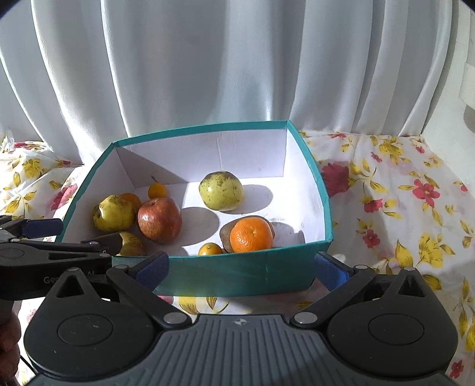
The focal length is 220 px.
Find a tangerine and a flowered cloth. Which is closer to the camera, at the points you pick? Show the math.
Tangerine: pixel (251, 233), depth ≈ 22.0 cm
Flowered cloth: pixel (401, 209), depth ≈ 29.8 cm
Comparison: 22.0 < 29.8
Closer to the camera: tangerine
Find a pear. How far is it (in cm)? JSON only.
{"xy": [114, 215], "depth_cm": 24.7}
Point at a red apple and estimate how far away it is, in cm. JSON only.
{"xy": [159, 217], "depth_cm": 26.1}
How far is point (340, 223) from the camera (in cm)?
29.3
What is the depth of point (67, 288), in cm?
6.1
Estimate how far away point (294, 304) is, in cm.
22.6
